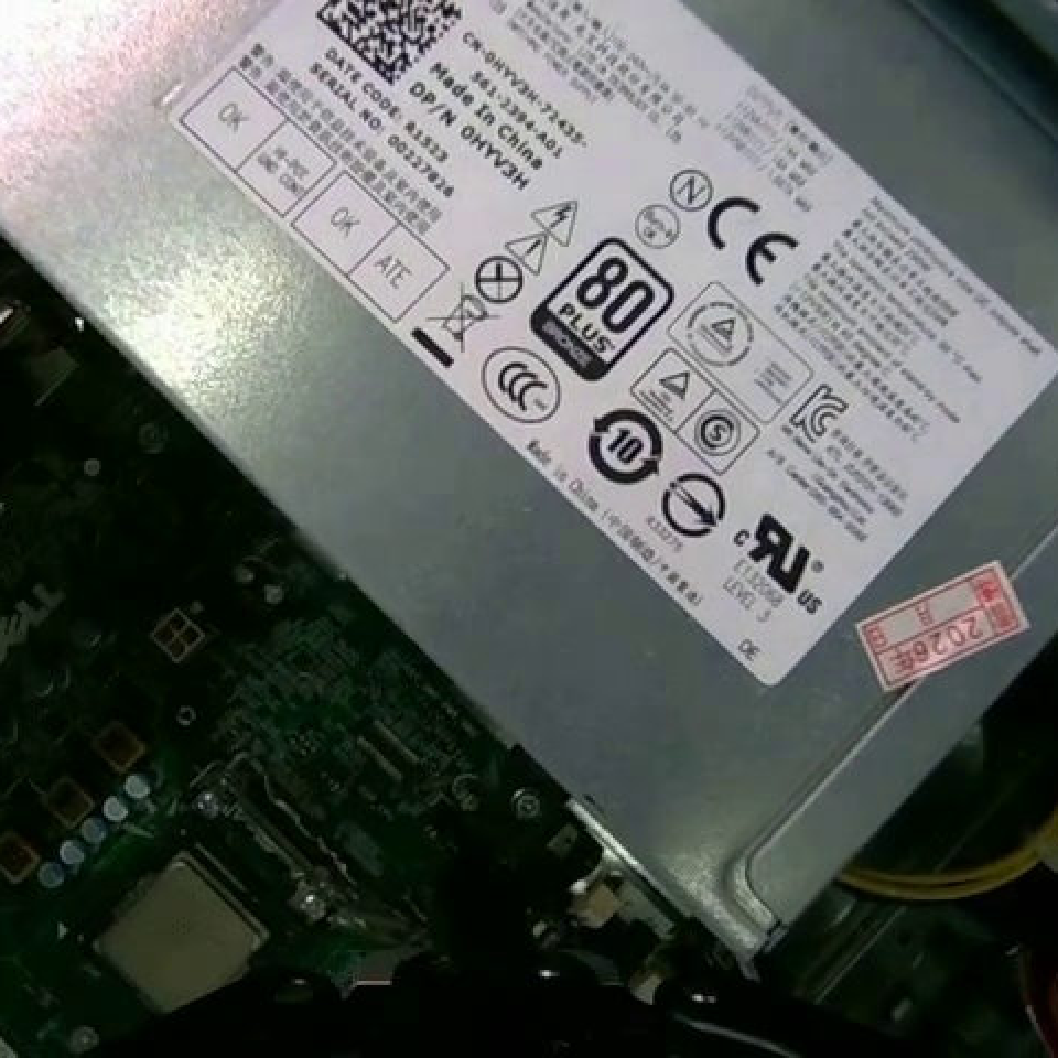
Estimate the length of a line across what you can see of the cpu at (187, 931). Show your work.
Physical span: about 3.4 cm
Edge pixels: (125, 980), (235, 895)
Span in the image = sqrt((235 - 125)^2 + (980 - 895)^2) = 139 px
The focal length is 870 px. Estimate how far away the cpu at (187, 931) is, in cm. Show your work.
Distance from the camera = focal length * physical span / span in the image = 870 * 3.4 / 139 = 21.3 cm
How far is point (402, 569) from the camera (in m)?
0.081
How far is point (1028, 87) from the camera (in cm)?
8.5
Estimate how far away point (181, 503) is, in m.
0.223
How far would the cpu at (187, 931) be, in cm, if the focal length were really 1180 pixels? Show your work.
Distance from the camera = focal length * physical span / span in the image = 1180 * 3.4 / 139 = 28.9 cm
